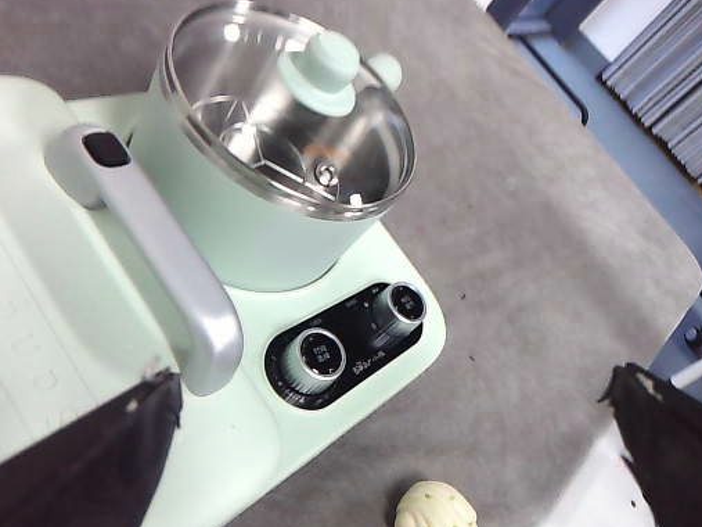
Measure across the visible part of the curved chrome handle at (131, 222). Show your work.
Physical size ~ 13.8 cm
Edges: (71, 128), (230, 376)
Size in the image = sqrt((230 - 71)**2 + (376 - 128)**2) = 295 px
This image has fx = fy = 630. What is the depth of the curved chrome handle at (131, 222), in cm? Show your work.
Depth = focal length * physical size / size in the image = 630 * 13.8 / 295 = 29.5 cm
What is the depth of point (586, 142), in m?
0.933
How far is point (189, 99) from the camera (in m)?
0.318
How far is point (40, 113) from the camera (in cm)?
32.9
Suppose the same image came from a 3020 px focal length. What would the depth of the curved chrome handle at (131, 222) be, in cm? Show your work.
Depth = focal length * physical size / size in the image = 3020 * 13.8 / 295 = 141.3 cm
